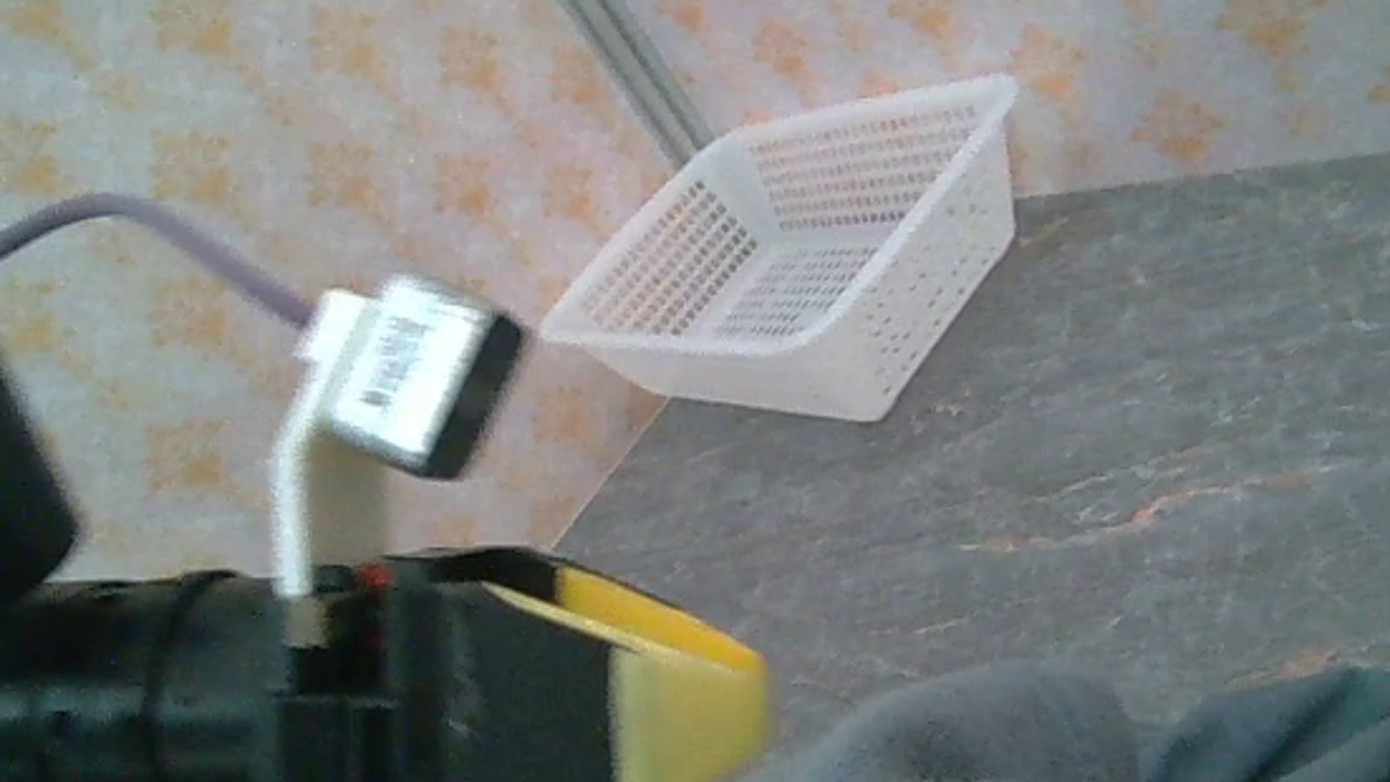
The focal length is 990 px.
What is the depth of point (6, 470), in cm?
19.1
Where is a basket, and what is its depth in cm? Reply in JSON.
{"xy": [795, 273], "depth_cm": 84.3}
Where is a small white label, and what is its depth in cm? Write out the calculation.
Pixel: (397, 392)
Edge pixels: (368, 448), (444, 294)
Apparent size = sqrt((444 - 368)**2 + (448 - 294)**2) = 172 px
Real size ~ 3.8 cm
Distance from the camera = focal length * real size / apparent size = 990 * 3.8 / 172 = 21.9 cm
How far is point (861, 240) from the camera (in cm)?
81.6
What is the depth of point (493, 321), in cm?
22.4
